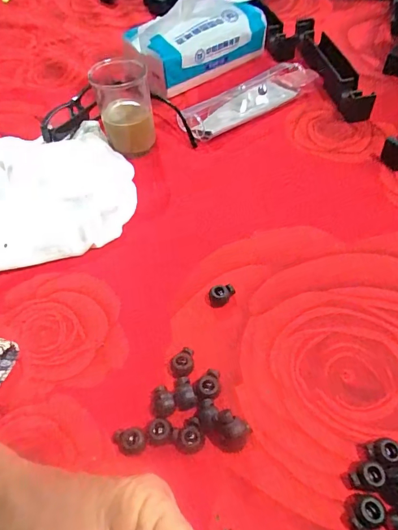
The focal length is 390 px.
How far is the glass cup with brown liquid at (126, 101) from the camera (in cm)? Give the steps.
Edges: (111, 58), (141, 155)
True size ~ 10.1 cm
Size in the image = sqrt((141 - 111)**2 + (155 - 58)**2) = 102 px
Depth = focal length * true size / size in the image = 390 * 10.1 / 102 = 38.6 cm
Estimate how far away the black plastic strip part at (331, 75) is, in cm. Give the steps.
Edges: (295, 25), (368, 118)
True size ~ 13.8 cm
Size in the image = sqrt((368 - 295)**2 + (118 - 25)**2) = 118 px
Depth = focal length * true size / size in the image = 390 * 13.8 / 118 = 45.6 cm
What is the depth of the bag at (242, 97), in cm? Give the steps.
Edges: (190, 128), (311, 70)
True size ~ 15.0 cm
Size in the image = sqrt((311 - 190)**2 + (128 - 70)**2) = 134 px
Depth = focal length * true size / size in the image = 390 * 15.0 / 134 = 43.7 cm
